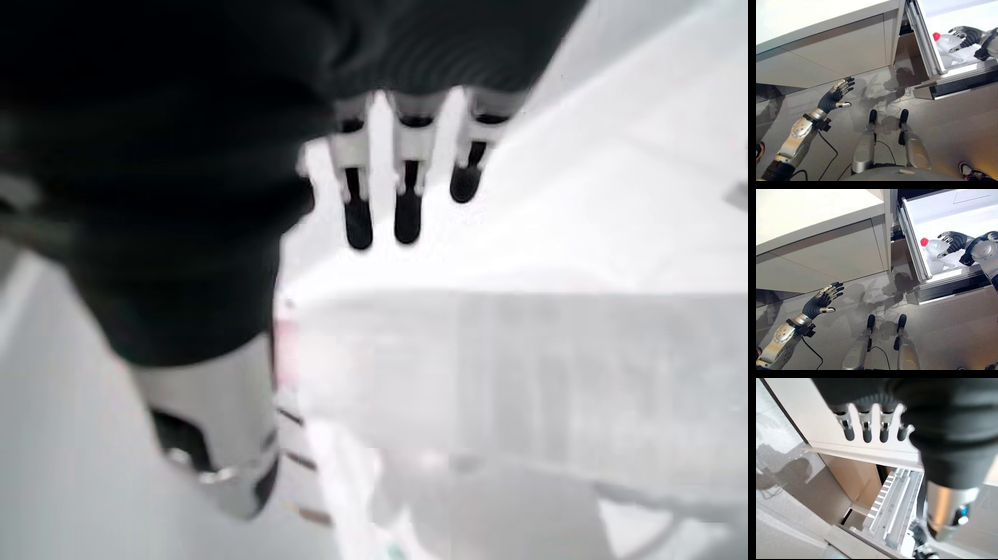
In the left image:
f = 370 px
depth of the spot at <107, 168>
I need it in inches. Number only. 2.2
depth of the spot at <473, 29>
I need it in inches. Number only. 2.7
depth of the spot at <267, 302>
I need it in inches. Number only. 3.4
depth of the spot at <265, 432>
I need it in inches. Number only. 3.9
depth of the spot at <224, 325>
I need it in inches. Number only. 3.2
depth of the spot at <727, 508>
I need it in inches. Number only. 7.7
